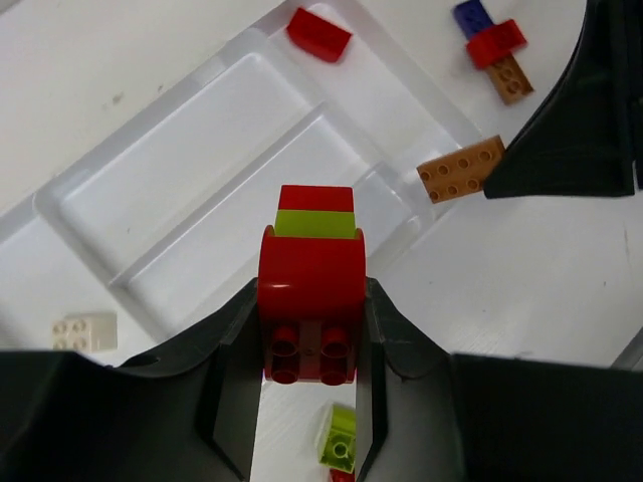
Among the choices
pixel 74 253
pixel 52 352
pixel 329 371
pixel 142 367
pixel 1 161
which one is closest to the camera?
pixel 52 352

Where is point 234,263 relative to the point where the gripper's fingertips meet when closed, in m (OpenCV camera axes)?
(-0.078, 0.002, 0.231)

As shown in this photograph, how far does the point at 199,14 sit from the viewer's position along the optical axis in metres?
0.416

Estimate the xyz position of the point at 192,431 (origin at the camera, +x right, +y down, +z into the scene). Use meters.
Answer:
(-0.022, 0.031, 0.066)

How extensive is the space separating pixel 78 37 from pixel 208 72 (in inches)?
5.63

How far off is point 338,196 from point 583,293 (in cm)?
37.4

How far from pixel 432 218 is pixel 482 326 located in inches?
4.79

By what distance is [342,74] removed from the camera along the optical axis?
1.380ft

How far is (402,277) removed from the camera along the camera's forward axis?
398 mm

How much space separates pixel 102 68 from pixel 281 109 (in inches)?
7.33

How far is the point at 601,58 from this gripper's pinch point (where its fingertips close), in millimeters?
177

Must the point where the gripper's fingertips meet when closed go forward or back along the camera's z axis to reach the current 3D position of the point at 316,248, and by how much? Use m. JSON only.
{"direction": "back", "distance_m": 0.028}

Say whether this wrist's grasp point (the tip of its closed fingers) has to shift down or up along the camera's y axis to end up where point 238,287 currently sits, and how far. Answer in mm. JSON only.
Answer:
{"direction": "down", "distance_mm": 25}

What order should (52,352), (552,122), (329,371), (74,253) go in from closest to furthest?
(52,352)
(329,371)
(552,122)
(74,253)

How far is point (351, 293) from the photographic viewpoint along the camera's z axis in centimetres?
11.8

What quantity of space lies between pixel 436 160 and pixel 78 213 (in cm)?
32.7

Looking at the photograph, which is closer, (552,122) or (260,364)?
(260,364)

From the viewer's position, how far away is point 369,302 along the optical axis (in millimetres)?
115

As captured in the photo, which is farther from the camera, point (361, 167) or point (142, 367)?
point (361, 167)

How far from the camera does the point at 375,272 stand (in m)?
0.392

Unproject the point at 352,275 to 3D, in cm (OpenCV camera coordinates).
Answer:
(0.9, 0.9, 11.8)

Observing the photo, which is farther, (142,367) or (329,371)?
(329,371)

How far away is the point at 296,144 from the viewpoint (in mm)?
403

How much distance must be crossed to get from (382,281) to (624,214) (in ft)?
0.945

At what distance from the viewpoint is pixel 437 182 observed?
283 mm

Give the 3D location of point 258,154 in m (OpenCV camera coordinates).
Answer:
(-0.063, -0.091, 0.398)

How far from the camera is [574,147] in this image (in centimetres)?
21.5
